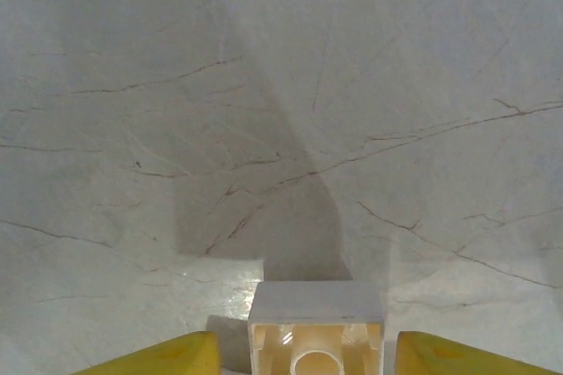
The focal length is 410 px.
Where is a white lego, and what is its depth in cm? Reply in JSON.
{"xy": [314, 330], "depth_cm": 10.0}
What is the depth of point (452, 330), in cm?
12.0
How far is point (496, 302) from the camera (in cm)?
11.7
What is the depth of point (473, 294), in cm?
11.6
